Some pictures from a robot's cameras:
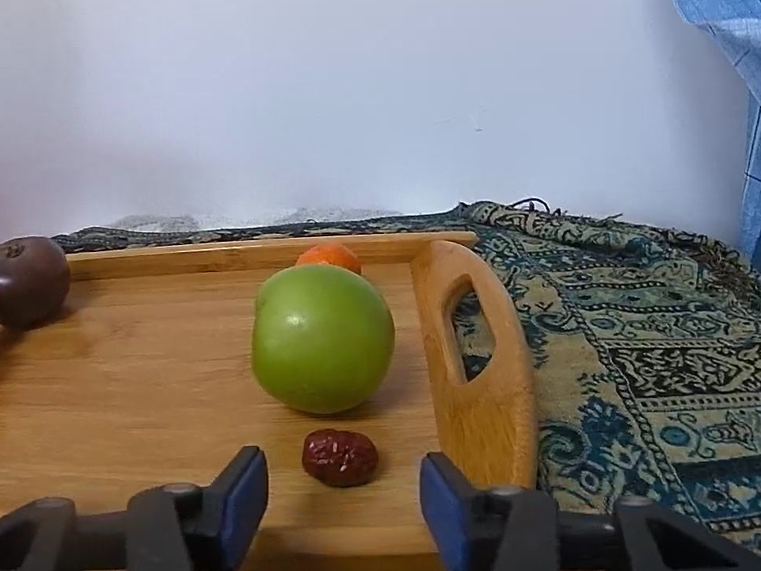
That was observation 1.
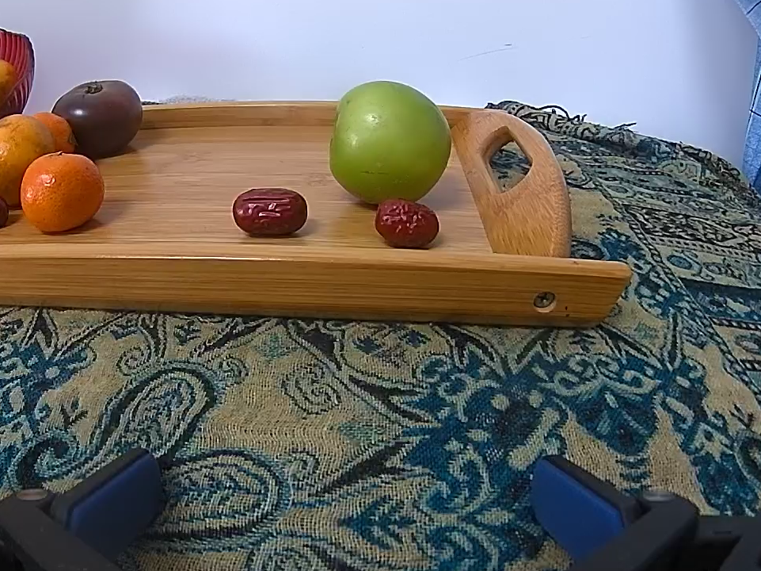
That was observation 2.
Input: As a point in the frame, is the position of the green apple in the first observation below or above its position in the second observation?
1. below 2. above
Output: 1
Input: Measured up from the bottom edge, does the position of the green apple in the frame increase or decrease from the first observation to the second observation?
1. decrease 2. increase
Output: 2
